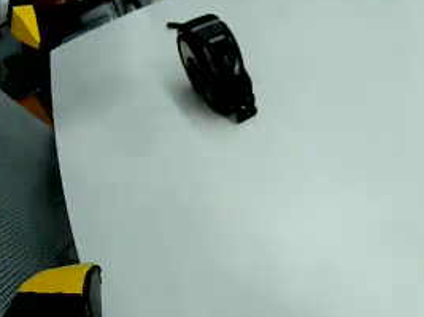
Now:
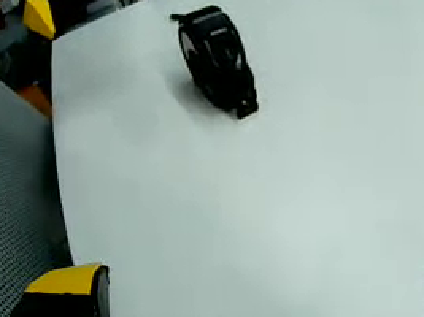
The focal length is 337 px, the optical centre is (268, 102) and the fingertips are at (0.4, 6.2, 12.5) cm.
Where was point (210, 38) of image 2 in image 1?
[209, 46]
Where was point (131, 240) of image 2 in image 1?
[131, 242]
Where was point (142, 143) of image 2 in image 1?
[141, 149]
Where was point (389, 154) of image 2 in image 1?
[385, 155]
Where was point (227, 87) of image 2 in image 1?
[226, 93]
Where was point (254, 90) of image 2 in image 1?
[252, 95]
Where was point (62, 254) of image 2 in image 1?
[68, 259]
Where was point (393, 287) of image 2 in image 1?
[393, 288]
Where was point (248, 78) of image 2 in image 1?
[246, 83]
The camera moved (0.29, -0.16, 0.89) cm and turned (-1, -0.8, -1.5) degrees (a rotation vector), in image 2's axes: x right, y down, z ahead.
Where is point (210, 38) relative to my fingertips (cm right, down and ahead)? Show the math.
Same point in image 1: (209, 46)
Lens distortion: small
Without the rotation = (209, 46) rotated by (1, 0.8, 1.5) degrees = (215, 39)
Disparity in x = 215 − 210 = 5 px, too small to triangulate
Depth by eye ≈ 30.1 cm
Right of the camera = (x − centre x) × depth ÷ focal length = (210 − 268) × 30.1 ÷ 337 = -5.2 cm
Down from the camera = (y − centre y) × depth ÷ focal length = (38 − 102) × 30.1 ÷ 337 = -5.7 cm
From the fingertips = (right, down, depth) − fingertips = (-5.2, -5.7, 30.1) − (0.4, 6.2, 12.5) = (-5.6, -11.9, 17.6) cm
Would closing now pinch that exact spot? no
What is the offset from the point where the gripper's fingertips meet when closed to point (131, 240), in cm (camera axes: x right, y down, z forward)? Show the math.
Same point in image 1: (131, 242)
Lens distortion: too large to triangulate
Depth by eye ≈ 21.6 cm
Right of the camera ≈ -10.0 cm
Down from the camera ≈ 10.0 cm
From the fingertips = (right, down, depth) − fingertips = (-10.0, 10.0, 21.6) − (0.4, 6.2, 12.5) = (-10.4, 3.8, 9.1) cm
Would closing now pinch that exact spot? no
